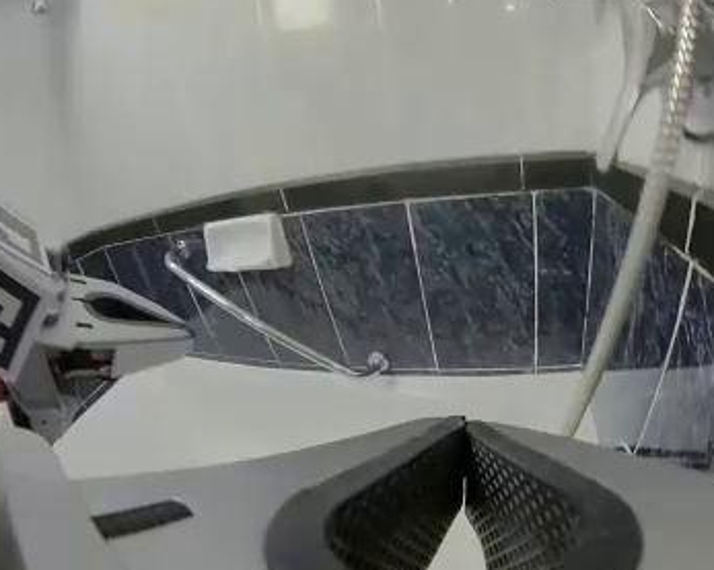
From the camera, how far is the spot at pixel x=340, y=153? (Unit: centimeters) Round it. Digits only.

56

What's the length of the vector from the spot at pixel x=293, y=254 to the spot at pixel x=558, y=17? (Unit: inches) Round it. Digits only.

27

